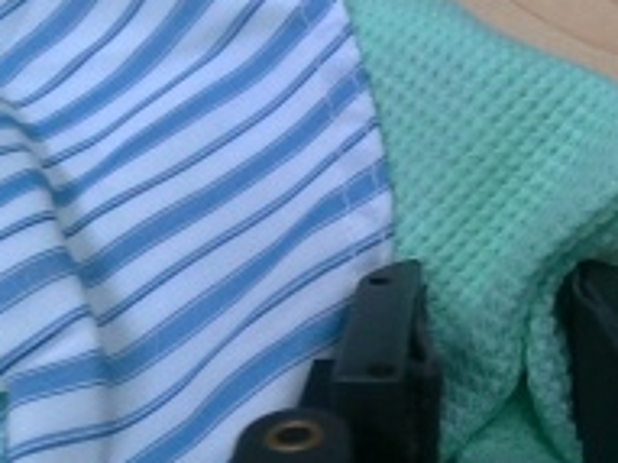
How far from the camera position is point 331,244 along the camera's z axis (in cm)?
9.9

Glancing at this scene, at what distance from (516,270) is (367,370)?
0.090ft

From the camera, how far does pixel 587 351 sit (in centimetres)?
7.7

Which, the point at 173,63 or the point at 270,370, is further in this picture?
the point at 173,63

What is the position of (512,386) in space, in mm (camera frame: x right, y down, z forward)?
(26, 20, 86)

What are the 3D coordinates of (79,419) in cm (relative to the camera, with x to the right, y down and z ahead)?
(-2.8, 2.3, 9.2)

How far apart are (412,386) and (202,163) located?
2.08 inches

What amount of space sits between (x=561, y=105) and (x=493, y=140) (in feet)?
0.034

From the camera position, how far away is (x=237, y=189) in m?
0.106

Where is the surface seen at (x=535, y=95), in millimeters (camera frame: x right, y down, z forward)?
(31, -19, 94)

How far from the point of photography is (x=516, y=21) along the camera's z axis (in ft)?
0.468

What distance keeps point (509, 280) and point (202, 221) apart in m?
0.045

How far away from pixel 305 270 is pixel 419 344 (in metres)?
0.025

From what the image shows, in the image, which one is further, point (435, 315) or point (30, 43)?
point (30, 43)

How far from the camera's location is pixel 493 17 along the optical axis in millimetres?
144

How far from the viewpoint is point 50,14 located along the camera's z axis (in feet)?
0.405

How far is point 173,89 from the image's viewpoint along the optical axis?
4.67 inches

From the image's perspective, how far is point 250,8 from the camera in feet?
0.385

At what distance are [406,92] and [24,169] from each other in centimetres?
5.6

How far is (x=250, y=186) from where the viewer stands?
106mm
